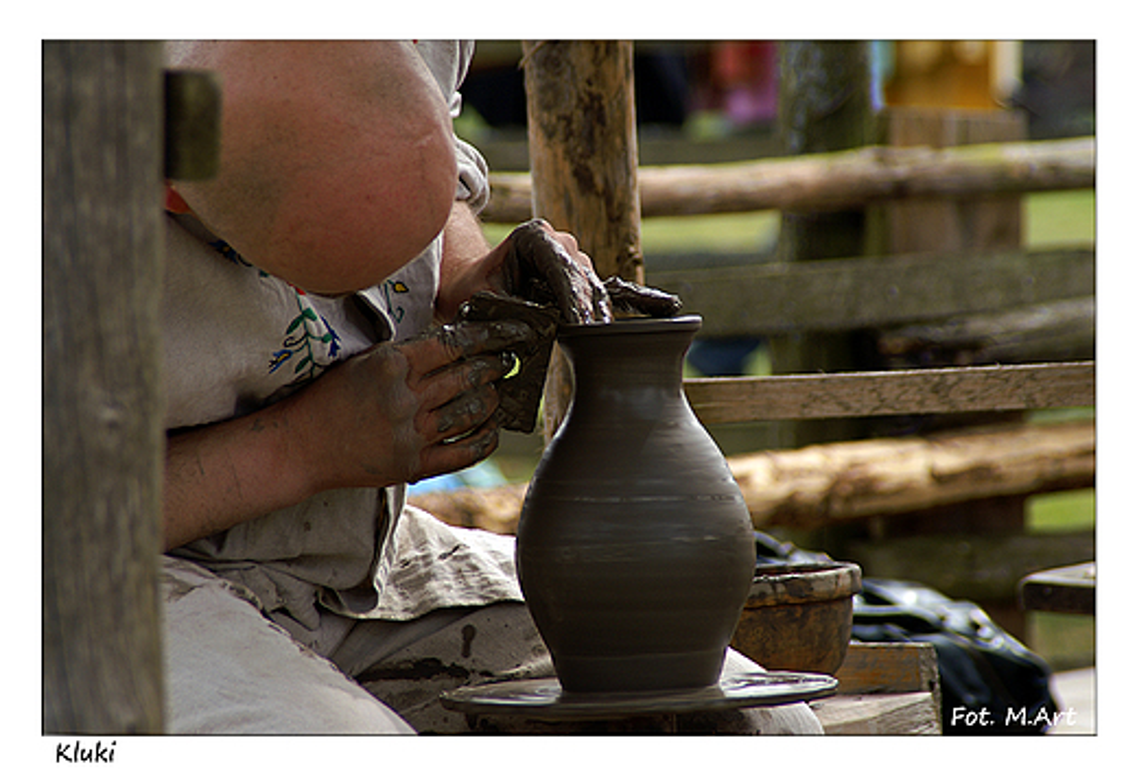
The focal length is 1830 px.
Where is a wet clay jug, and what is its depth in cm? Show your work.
Position in the image: (635, 521)
Endpoints: (626, 320), (635, 691)
Span in the image = √((635 − 626)² + (691 − 320)²) = 371 px
Actual span ≈ 24.6 cm
Depth = focal length × actual span ÷ span in the image = 1830 × 24.6 ÷ 371 = 121.3 cm
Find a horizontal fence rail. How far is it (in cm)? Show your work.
Position in the image: (836, 178)
Endpoints: (486, 208), (1094, 160)
Span in the image = √((1094 − 486)² + (208 − 160)²) = 610 px
Actual span ≈ 77.8 cm
Depth = focal length × actual span ÷ span in the image = 1830 × 77.8 ÷ 610 = 233.4 cm
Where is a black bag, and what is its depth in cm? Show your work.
Position in the image: (960, 652)
Endpoints: (757, 534), (1050, 719)
Span in the image = √((1050 − 757)² + (719 − 534)²) = 347 px
Actual span ≈ 34.6 cm
Depth = focal length × actual span ÷ span in the image = 1830 × 34.6 ÷ 347 = 182.5 cm
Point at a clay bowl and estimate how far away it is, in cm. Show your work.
Position in the image: (799, 617)
Endpoints: (744, 654), (860, 573)
Span in the image = √((860 − 744)² + (654 − 573)²) = 141 px
Actual span ≈ 11.6 cm
Depth = focal length × actual span ÷ span in the image = 1830 × 11.6 ÷ 141 = 150.6 cm
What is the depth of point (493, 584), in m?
1.325
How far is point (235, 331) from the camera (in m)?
1.239
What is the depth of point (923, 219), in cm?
239.2
